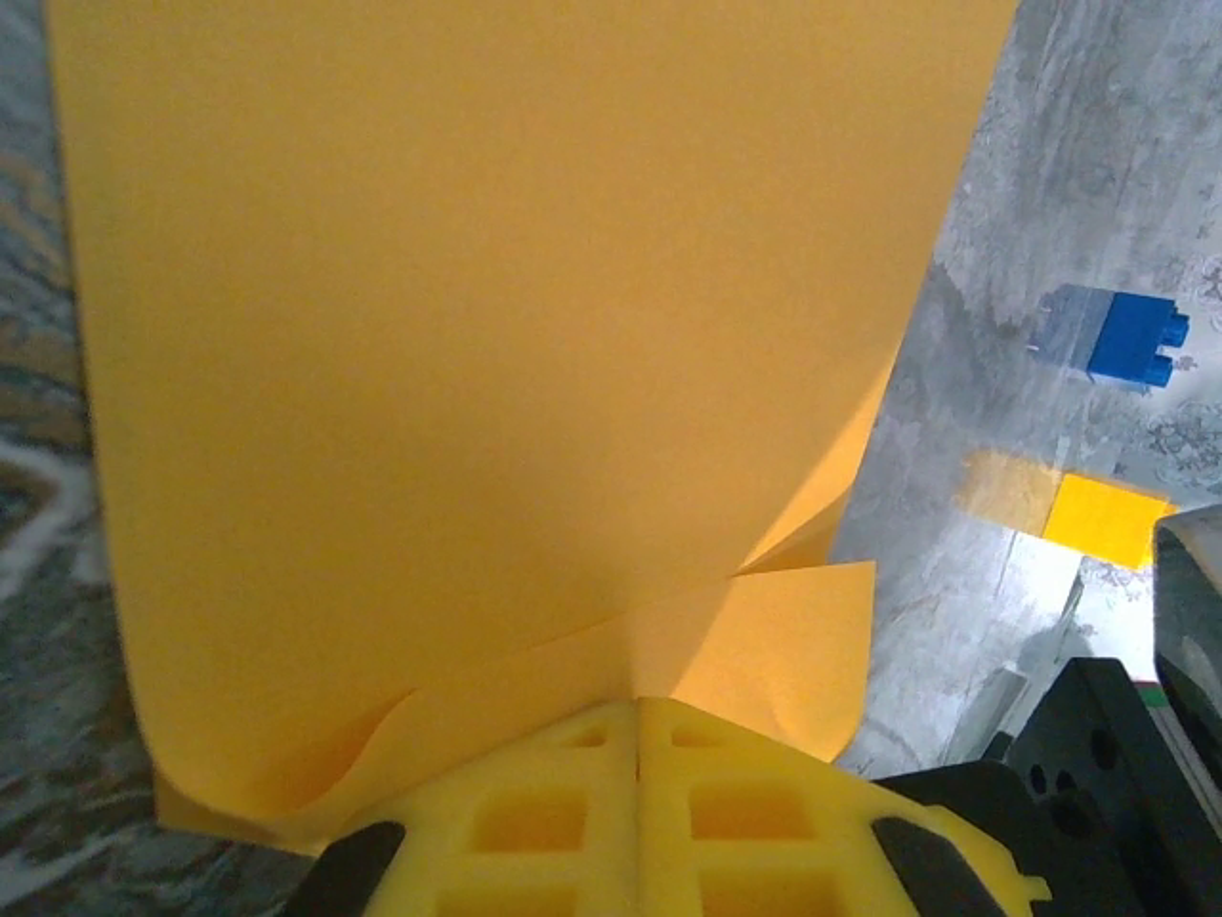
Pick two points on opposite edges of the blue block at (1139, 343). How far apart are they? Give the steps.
Physical size: about 3.1 cm
Edges: (1127, 380), (1154, 299)
Apparent size = sqrt((1154 - 1127)^2 + (380 - 299)^2) = 85 px
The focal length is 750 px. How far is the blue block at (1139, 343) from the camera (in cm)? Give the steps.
Depth = focal length * physical size / apparent size = 750 * 3.1 / 85 = 27.4 cm
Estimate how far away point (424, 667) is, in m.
0.066
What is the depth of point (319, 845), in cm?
6.3
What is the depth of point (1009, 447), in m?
0.223
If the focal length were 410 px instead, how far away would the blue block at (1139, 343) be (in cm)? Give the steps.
Depth = focal length * physical size / apparent size = 410 * 3.1 / 85 = 15.0 cm
